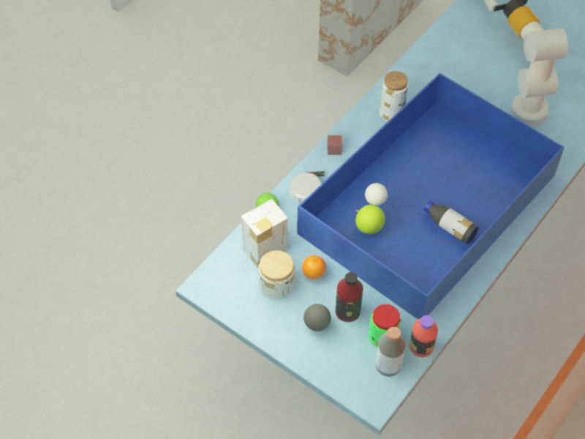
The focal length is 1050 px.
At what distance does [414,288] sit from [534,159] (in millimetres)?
604

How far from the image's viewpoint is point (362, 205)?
9.065 feet

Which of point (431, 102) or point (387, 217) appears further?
point (431, 102)

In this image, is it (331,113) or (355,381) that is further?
(331,113)

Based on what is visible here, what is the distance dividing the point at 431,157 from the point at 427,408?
790 mm

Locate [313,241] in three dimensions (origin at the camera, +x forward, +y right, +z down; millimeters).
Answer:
(2677, 53, 55)

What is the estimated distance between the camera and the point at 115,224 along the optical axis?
3532mm

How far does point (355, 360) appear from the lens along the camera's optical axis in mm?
2503

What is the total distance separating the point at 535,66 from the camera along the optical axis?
9.121 feet

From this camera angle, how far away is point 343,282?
8.118 feet

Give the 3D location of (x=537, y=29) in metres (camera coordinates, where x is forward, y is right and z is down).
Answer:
(3.005, 0.698, -0.542)

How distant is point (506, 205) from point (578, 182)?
3.241 ft

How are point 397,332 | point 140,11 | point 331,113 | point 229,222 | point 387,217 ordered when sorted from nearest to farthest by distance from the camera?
point 397,332
point 387,217
point 229,222
point 331,113
point 140,11

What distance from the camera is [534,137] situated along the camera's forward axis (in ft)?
9.13

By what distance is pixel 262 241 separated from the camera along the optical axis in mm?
2568

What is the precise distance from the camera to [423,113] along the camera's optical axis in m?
2.95

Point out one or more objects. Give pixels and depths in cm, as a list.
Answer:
- jar (276,274): 252.7 cm
- bottle (423,336): 243.8 cm

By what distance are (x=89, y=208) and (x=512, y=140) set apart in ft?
4.86
